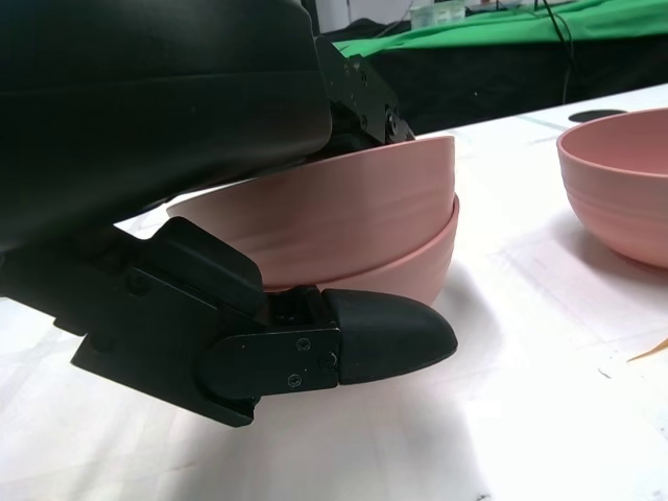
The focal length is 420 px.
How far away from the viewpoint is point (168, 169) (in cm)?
6.3

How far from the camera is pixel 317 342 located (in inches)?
3.67

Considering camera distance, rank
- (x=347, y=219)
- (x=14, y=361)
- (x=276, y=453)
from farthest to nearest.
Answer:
(x=14, y=361)
(x=276, y=453)
(x=347, y=219)

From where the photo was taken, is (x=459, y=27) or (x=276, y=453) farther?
(x=459, y=27)

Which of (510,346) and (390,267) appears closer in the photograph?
(390,267)

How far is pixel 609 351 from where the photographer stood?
6.37 inches

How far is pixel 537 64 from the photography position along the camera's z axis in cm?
76.3

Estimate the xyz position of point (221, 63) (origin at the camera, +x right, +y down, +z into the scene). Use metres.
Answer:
(-0.019, -0.030, 0.066)

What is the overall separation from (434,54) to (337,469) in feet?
2.494

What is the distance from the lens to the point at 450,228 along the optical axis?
15.3 centimetres

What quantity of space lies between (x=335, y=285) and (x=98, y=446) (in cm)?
12.4

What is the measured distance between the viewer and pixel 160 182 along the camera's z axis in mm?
64

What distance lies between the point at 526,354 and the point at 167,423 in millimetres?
151

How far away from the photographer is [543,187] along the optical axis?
1.043 feet

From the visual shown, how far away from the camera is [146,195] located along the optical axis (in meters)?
0.064

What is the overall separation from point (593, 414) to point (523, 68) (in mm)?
782

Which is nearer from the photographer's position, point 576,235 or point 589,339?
point 589,339

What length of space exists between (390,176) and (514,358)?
0.099 meters

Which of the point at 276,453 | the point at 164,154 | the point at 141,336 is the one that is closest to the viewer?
the point at 164,154

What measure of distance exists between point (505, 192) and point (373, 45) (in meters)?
0.599

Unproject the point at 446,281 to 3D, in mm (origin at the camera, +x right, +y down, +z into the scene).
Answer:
(59, 17, 227)

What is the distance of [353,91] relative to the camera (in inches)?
4.60

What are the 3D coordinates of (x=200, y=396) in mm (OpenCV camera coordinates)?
(-30, 32, 91)
